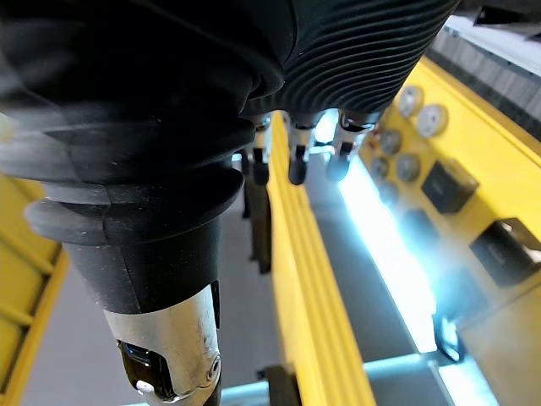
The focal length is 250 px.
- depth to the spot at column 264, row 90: 3 inches
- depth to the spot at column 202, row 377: 4 inches
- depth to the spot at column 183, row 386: 4 inches
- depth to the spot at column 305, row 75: 3 inches
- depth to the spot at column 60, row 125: 2 inches
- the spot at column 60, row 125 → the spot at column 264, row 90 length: 2 inches
